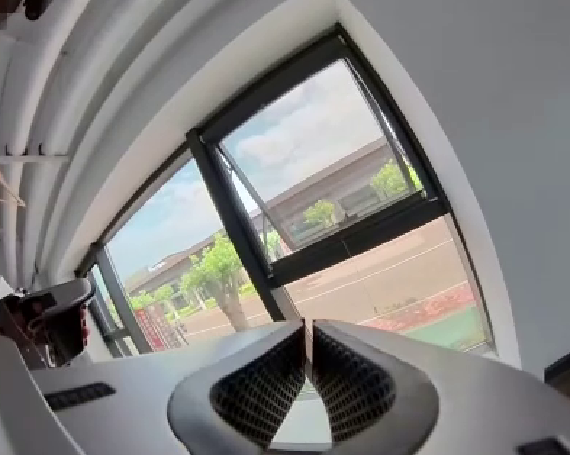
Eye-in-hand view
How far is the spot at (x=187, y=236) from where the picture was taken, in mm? About 1389 millimeters
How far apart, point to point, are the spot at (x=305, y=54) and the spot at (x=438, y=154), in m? About 0.739 meters
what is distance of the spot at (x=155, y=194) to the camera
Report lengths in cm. About 144.8 centimeters
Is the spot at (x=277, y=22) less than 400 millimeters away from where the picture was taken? Nope
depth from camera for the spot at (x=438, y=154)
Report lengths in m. About 0.579 meters
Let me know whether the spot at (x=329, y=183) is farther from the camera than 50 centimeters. Yep
